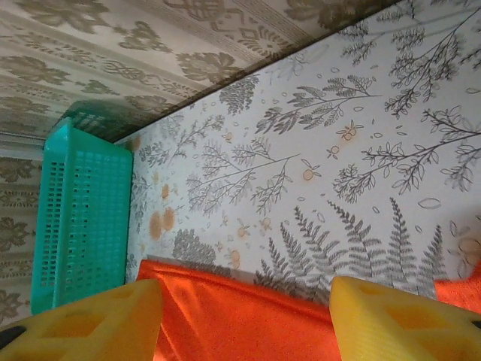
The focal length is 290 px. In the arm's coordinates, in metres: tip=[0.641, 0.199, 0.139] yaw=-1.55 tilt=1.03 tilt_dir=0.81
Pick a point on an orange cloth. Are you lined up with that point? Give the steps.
Orange cloth: at (221, 319)
Spot straight below the gripper: (398, 266)
Offset right in the picture ≈ -0.164 m
Offset up in the picture ≈ -0.056 m
Picture right, in the arm's axes = (cos(yaw), sin(yaw)) = (cos(-1.55), sin(-1.55)) = (0.021, -1.000)
Picture up, in the arm's axes = (-sin(yaw), cos(yaw)) = (1.000, 0.021)
Move = offset right · picture right + offset up · picture up = -0.164 · (0.021, -1.000) + (-0.056) · (1.000, 0.021) = (-0.059, 0.163) m
New position = tip + move = (0.641, 0.199) + (-0.059, 0.163) = (0.582, 0.362) m
Distance to move = √((-0.059)² + 0.163²) = 0.173 m
Lined up (within 0.02 m)? 0.173 ≥ 0.02, so no
